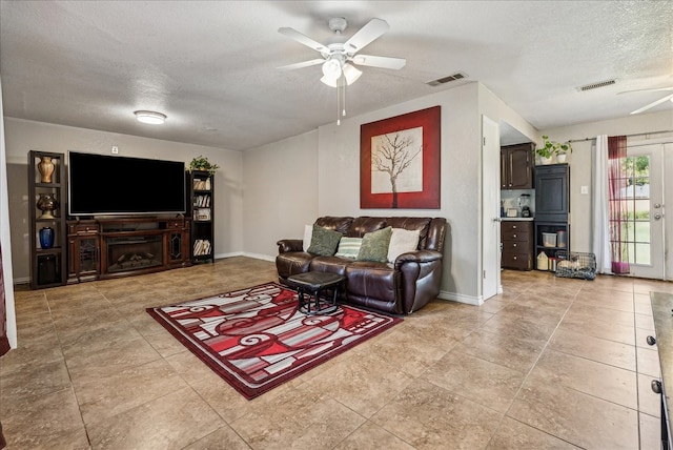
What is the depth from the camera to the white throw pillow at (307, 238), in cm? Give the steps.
Edges: (309, 224), (305, 252)
True span across the line of sight ≈ 40.5 cm
Span in pixels = √((309 - 305)² + (252 - 224)²) = 28 px
Focal length ≈ 300 px
Depth = focal length × true span / span in pixels = 300 × 40.5 / 28 = 433.9 cm
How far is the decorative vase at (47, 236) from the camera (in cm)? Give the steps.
Edges: (46, 226), (46, 249)
True span across the line of sight ≈ 31.9 cm
Span in pixels = 249 - 226 = 23 px
Depth = focal length × true span / span in pixels = 300 × 31.9 / 23 = 416.1 cm
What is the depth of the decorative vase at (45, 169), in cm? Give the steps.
Edges: (46, 156), (46, 183)
True span across the line of sight ≈ 39.2 cm
Span in pixels = 183 - 156 = 27 px
Depth = focal length × true span / span in pixels = 300 × 39.2 / 27 = 435.6 cm
